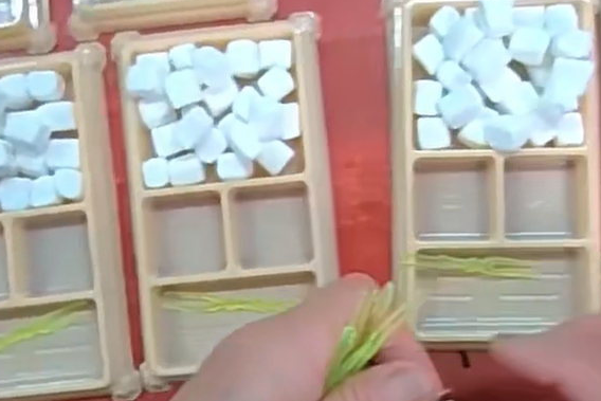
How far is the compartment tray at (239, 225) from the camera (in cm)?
29.1
